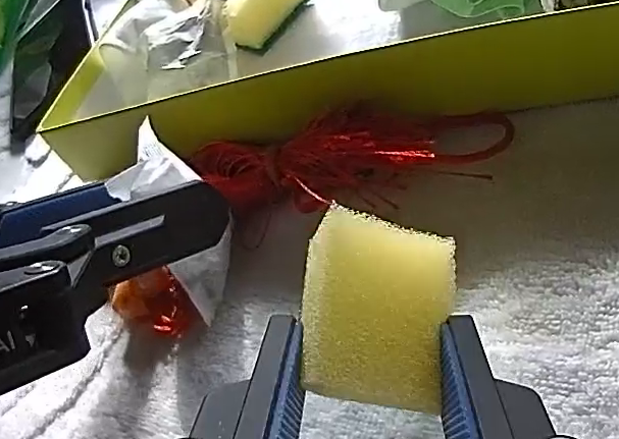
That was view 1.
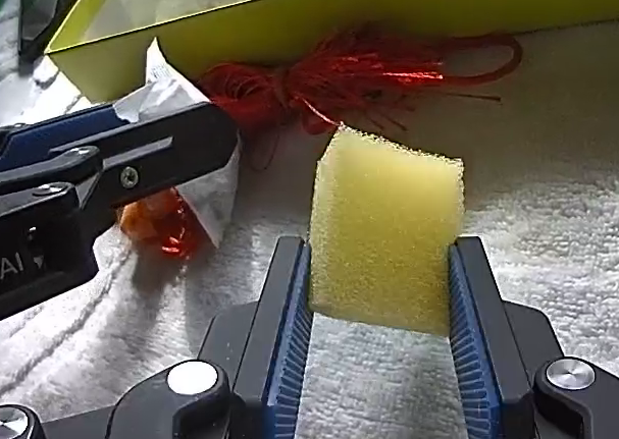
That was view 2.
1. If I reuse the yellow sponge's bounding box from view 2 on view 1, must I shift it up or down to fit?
down
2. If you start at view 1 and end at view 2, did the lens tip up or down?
down
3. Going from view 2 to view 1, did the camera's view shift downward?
no
